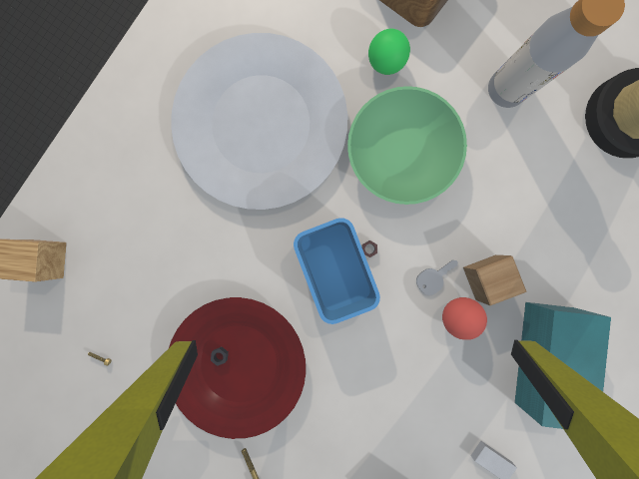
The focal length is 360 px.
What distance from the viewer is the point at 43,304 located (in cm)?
40.8

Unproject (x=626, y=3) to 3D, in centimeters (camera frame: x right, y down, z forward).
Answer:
(33.2, -25.5, 39.5)

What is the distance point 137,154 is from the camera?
407 millimetres

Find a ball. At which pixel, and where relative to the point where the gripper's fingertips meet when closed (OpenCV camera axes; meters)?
(464, 318), offset (0.131, 0.046, 0.248)

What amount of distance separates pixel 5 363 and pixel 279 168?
1.234ft

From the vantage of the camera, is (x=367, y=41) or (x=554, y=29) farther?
(x=367, y=41)

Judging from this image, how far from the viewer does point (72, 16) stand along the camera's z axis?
127.9 cm

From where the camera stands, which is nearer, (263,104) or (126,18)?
(263,104)

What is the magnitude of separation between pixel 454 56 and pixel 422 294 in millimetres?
263

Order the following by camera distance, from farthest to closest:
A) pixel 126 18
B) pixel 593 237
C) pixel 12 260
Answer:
pixel 126 18, pixel 593 237, pixel 12 260

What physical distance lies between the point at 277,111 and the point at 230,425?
34.1 cm

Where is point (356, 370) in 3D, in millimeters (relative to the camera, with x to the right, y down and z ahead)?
(41, 143, 398)

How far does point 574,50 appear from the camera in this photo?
287mm

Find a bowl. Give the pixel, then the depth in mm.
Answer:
(407, 145), 395 mm

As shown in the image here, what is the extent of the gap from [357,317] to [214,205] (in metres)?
0.201

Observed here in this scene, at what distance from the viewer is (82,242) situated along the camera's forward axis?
0.407m

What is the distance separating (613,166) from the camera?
0.393 meters

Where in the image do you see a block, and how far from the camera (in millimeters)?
(494, 279), 358 millimeters

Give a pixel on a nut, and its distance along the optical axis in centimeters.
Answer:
(374, 245), 39.0 centimeters

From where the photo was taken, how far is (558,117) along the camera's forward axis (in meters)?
0.395

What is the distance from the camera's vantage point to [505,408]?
39.3 cm

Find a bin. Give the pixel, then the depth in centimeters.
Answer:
[336,270], 39.7 centimeters

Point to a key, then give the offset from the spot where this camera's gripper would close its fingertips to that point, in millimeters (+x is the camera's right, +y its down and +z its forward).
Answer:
(433, 278), offset (113, 11, 287)
